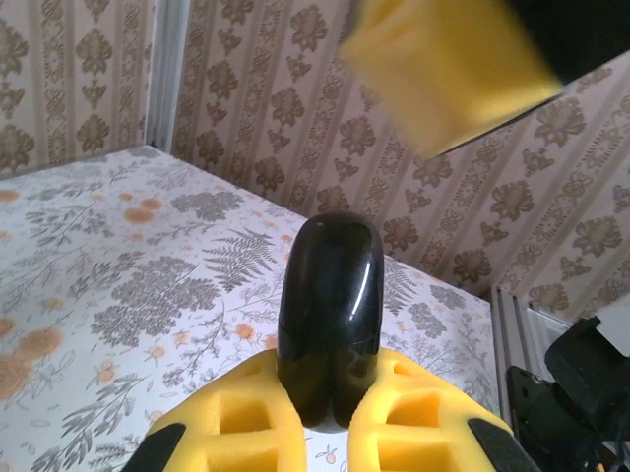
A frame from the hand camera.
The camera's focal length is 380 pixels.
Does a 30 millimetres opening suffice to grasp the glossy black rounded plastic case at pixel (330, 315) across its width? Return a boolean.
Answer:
true
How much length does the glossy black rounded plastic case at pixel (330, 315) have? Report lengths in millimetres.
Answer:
42 millimetres
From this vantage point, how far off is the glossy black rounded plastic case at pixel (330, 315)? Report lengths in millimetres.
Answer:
67 millimetres
